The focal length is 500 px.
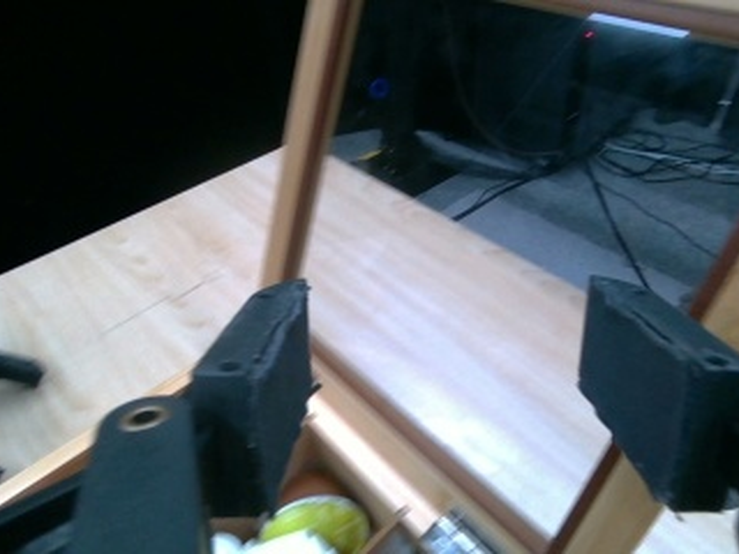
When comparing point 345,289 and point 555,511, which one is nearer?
point 555,511

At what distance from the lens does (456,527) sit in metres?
0.214

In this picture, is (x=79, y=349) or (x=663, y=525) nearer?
(x=663, y=525)

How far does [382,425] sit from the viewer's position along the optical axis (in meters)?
0.242

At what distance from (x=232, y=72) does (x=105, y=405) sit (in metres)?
1.024

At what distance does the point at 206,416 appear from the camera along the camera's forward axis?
2.94 inches

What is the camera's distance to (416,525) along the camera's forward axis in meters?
0.219

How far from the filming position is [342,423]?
259mm

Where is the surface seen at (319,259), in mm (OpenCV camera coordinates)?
(-31, -11, 326)

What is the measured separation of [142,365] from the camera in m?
0.399

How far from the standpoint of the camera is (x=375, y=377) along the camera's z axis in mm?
260

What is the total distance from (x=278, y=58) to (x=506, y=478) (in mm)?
1285

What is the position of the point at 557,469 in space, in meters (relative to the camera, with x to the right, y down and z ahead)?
(0.080, 0.082, 0.208)

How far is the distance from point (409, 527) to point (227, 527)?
0.320 ft

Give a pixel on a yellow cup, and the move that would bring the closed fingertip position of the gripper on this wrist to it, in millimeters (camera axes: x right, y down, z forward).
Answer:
[312, 520], offset (-43, 108, 130)

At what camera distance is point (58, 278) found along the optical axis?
0.490 m

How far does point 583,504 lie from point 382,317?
146 mm

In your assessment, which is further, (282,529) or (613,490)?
(282,529)
